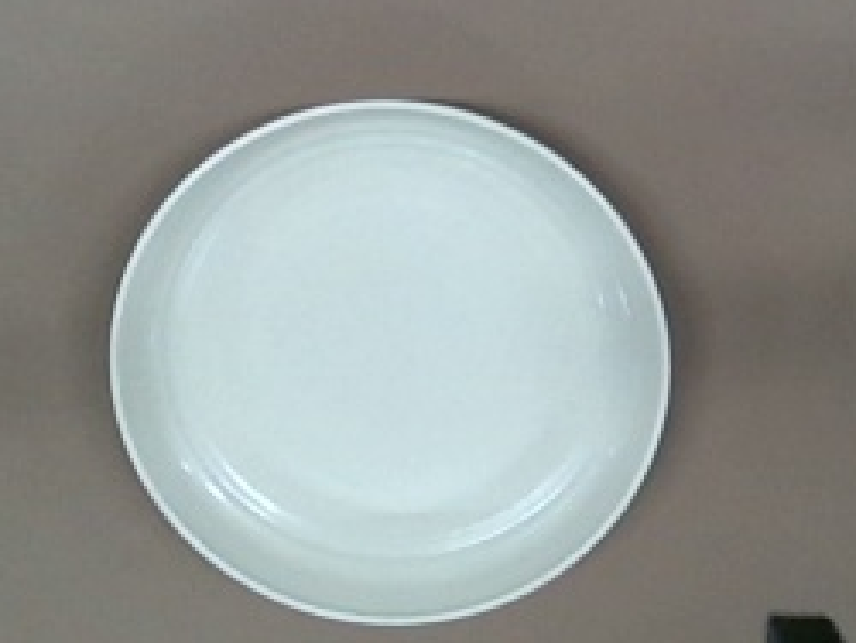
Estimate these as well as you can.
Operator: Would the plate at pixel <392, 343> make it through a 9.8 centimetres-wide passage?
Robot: no
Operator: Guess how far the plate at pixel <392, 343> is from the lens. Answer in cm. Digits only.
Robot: 48.9
